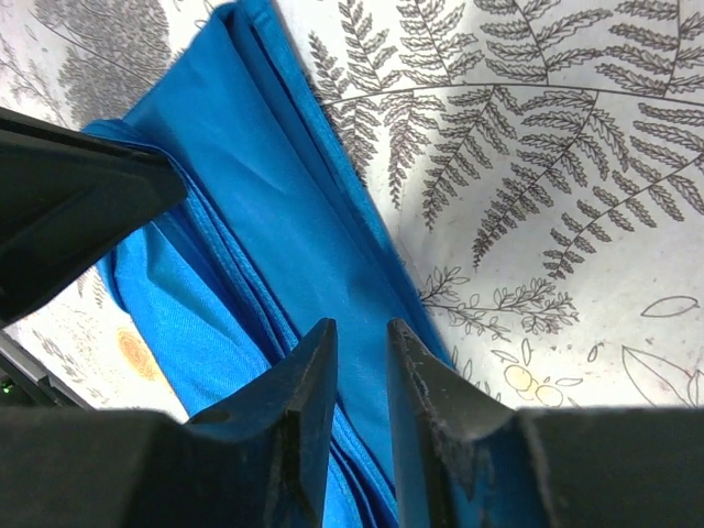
Operator: How much distance separates the camera from point (24, 77)? Give it in cm.
Robot: It's about 25 cm away.
Operator: the camera and point (307, 95) more than 20 cm apart?
Robot: Nope
Operator: Is point (433, 342) in excess of 38 cm from the lens?
Robot: Nope
Operator: What is the depth value of point (180, 77)? Give it in cm.
Robot: It's roughly 17 cm from the lens.
